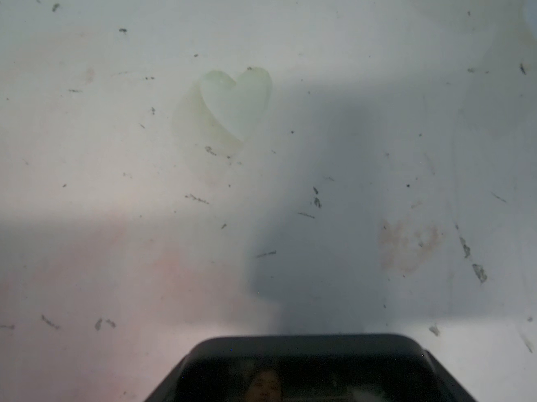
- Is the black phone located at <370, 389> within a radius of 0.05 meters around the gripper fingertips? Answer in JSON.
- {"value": true}
